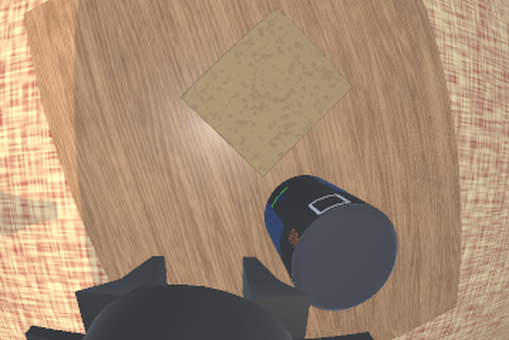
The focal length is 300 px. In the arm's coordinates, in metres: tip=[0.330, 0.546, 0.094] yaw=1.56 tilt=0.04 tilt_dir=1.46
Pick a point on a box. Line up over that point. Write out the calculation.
Box: pixel (268, 91)
Going straight down, the gripper lands at: (208, 198)
Offset right in the image: about 0.036 m
Offset up in the image: about 0.083 m
Image right, in the arm's axes = (cos(yaw), sin(yaw)) = (cos(1.56), sin(1.56)) = (0.011, 1.000)
Image up, in the arm's axes = (-sin(yaw), cos(yaw)) = (-1.000, 0.011)
Move = offset right * image right + offset up * image up = 0.036 * (0.011, 1.000) + 0.083 * (-1.000, 0.011) = (-0.083, 0.037) m
New position = tip + move = (0.330, 0.546) + (-0.083, 0.037) = (0.247, 0.583) m
Length of the move = sqrt((-0.083)^2 + 0.037^2) = 0.091 m
Lined up before the move (within 0.02 m)? 0.091 >= 0.02, so no
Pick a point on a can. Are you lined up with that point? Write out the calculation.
Can: pixel (330, 242)
Going straight down, the gripper lands at: (208, 198)
Offset right in the image: about 0.071 m
Offset up in the image: about 0.000 m
Image right, in the arm's axes = (cos(yaw), sin(yaw)) = (cos(1.56), sin(1.56)) = (0.011, 1.000)
Image up, in the arm's axes = (-sin(yaw), cos(yaw)) = (-1.000, 0.011)
Move = offset right * image right + offset up * image up = 0.071 * (0.011, 1.000) + 0.000 * (-1.000, 0.011) = (0.001, 0.071) m
New position = tip + move = (0.330, 0.546) + (0.001, 0.071) = (0.331, 0.617) m
Length of the move = sqrt(0.001^2 + 0.071^2) = 0.071 m
Lined up (within 0.02 m)? 0.071 >= 0.02, so no
